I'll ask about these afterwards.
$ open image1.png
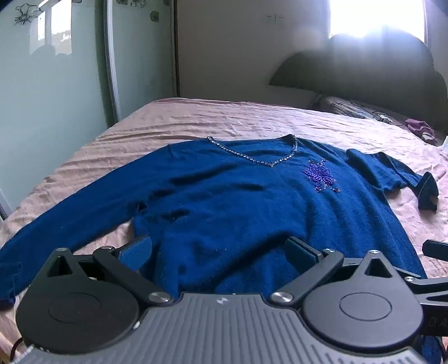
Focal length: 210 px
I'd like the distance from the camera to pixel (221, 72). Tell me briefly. Pixel (221, 72) appears at a camera distance of 143.7 centimetres.
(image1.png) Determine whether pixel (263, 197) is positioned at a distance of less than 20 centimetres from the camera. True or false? False.
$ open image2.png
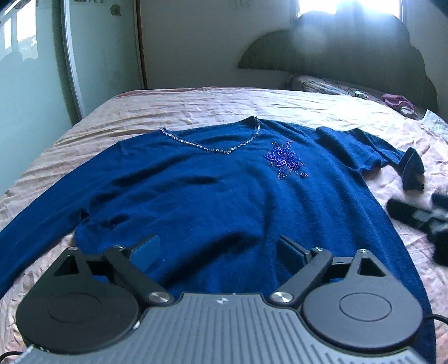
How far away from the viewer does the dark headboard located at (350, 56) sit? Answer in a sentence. The camera is separated from the dark headboard located at (350, 56) by 112.2 centimetres.
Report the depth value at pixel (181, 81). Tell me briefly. The distance between the lens and pixel (181, 81) is 144.5 centimetres.
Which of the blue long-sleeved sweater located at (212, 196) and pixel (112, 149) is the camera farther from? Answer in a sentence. Of the two, the blue long-sleeved sweater located at (212, 196) and pixel (112, 149), the farther is pixel (112, 149).
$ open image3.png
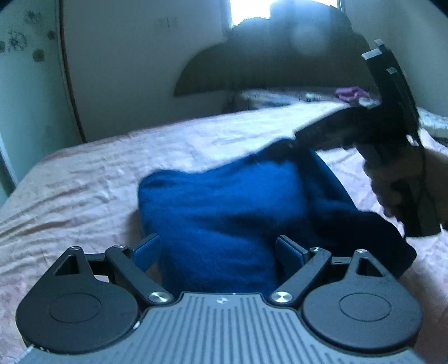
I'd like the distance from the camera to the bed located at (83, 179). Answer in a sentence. The distance between the lens and the bed located at (83, 179) is 36.7 centimetres.
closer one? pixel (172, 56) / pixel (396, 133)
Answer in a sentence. Measured from the camera, the closer of pixel (172, 56) and pixel (396, 133) is pixel (396, 133).
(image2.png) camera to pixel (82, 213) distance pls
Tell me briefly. Pixel (82, 213) lies at roughly 21.4 centimetres from the camera.
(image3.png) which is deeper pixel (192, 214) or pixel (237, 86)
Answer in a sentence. Of pixel (192, 214) and pixel (237, 86), the one farther from the camera is pixel (237, 86).
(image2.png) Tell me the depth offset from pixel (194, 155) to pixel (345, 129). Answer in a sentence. Pixel (345, 129) is farther from the camera than pixel (194, 155) by 11.1 centimetres.
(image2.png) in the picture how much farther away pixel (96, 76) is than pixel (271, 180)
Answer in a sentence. Pixel (96, 76) is farther from the camera than pixel (271, 180) by 60.4 centimetres.
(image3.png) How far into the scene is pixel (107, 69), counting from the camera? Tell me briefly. The distance from the camera to pixel (107, 69) is 107.8 centimetres.
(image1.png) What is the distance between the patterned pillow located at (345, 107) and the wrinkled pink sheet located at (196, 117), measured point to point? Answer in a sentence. A string stretched from the patterned pillow located at (345, 107) to the wrinkled pink sheet located at (196, 117) would measure 85.6 centimetres.
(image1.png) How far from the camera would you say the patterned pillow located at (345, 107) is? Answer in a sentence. Seen from the camera, the patterned pillow located at (345, 107) lies at a depth of 94.1 centimetres.
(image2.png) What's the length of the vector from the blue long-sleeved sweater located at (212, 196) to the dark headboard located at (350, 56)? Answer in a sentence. The direct distance between the blue long-sleeved sweater located at (212, 196) and the dark headboard located at (350, 56) works out to 165.3 centimetres.
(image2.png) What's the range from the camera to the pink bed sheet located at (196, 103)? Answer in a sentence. Seen from the camera, the pink bed sheet located at (196, 103) lies at a depth of 54.5 centimetres.
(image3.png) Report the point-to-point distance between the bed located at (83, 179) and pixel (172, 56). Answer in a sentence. The distance from the bed located at (83, 179) to pixel (172, 56) is 113.8 centimetres.
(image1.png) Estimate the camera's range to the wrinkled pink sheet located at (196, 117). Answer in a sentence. The depth of the wrinkled pink sheet located at (196, 117) is 59.3 centimetres.
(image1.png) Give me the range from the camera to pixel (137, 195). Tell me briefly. The range from the camera to pixel (137, 195) is 27.7 centimetres.
